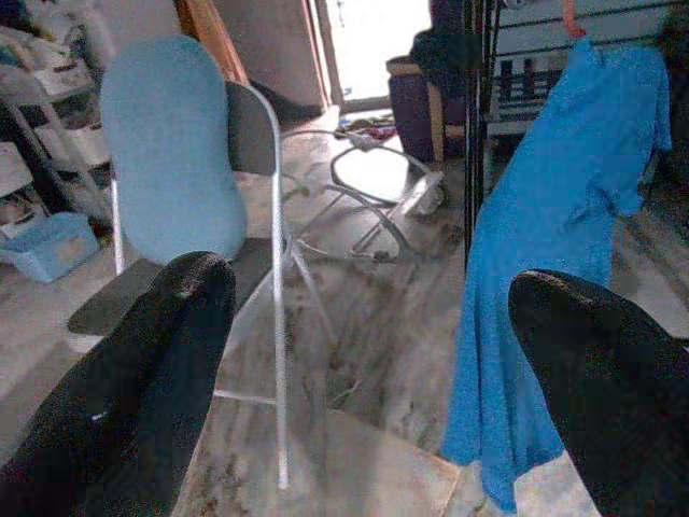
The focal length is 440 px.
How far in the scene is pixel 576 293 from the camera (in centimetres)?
8.6

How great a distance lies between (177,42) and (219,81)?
0.116m

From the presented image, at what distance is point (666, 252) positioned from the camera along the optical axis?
1.244 meters

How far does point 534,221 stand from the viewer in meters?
0.496

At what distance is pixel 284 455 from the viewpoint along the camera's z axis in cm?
88.1

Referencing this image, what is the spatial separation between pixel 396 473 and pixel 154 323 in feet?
3.075

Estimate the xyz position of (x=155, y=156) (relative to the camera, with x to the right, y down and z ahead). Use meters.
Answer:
(-0.370, -0.198, 0.848)

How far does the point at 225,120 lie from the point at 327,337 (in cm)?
63.9

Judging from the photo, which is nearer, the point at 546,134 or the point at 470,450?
the point at 546,134

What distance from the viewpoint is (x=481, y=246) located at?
464 mm

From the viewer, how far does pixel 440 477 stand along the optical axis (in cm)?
87.5

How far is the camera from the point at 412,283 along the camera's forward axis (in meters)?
1.328

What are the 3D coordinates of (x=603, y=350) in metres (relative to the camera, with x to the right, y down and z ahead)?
(0.043, 0.015, 0.073)

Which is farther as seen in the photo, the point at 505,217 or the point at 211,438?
the point at 211,438

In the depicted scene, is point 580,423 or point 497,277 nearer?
point 580,423

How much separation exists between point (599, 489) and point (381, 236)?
143.0 cm

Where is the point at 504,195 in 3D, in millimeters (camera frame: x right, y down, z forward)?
(166, -67, 463)

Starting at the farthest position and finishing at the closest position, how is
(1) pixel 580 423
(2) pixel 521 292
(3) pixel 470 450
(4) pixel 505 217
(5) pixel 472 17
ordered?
(5) pixel 472 17, (3) pixel 470 450, (4) pixel 505 217, (2) pixel 521 292, (1) pixel 580 423

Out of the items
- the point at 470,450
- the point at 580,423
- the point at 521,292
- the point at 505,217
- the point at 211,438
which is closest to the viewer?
the point at 580,423

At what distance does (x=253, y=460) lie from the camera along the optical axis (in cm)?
95.5

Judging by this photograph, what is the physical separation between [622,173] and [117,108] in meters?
0.888

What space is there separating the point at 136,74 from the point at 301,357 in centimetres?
75.5

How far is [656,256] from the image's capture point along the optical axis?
4.066ft
